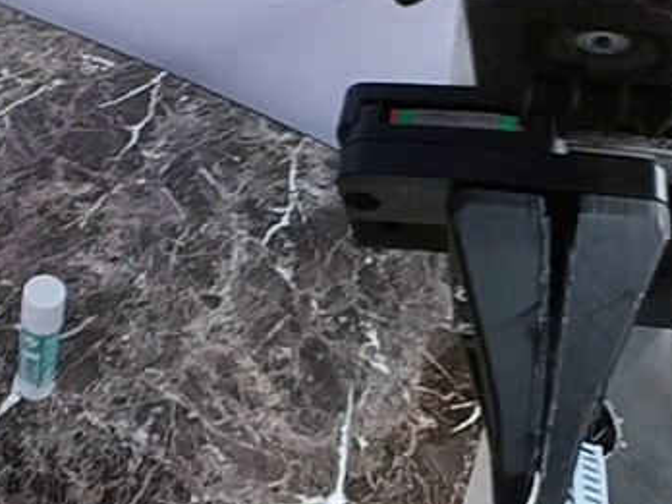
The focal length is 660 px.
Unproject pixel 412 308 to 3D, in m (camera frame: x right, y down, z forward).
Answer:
(0.068, 0.050, 0.585)

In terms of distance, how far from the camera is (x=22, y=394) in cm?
37.1

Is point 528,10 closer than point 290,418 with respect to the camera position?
Yes

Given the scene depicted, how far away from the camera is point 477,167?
0.135 metres

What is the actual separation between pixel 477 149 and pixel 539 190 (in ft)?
0.051

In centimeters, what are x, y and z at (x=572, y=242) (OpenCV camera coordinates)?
(4.7, -0.3, 12.6)

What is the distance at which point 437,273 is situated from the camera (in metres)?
0.642

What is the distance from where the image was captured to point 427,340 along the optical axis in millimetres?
561

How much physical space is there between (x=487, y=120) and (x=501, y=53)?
0.177 feet

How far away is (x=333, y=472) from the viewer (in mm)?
425

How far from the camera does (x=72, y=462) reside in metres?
0.354

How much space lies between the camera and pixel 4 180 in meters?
0.493

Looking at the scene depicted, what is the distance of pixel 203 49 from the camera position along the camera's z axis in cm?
75.9

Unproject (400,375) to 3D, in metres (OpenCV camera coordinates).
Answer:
(0.051, 0.098, 0.517)

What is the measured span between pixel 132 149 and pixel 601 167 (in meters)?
0.521

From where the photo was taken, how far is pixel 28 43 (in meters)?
0.650

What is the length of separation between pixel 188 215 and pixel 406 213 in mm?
427

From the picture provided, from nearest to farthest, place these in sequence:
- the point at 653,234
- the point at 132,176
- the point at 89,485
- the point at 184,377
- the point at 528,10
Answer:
the point at 528,10, the point at 653,234, the point at 89,485, the point at 184,377, the point at 132,176

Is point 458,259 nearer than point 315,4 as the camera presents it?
Yes

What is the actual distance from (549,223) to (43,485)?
1.063ft

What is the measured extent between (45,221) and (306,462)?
0.270m

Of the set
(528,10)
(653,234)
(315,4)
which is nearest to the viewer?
(528,10)

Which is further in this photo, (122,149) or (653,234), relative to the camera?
(122,149)
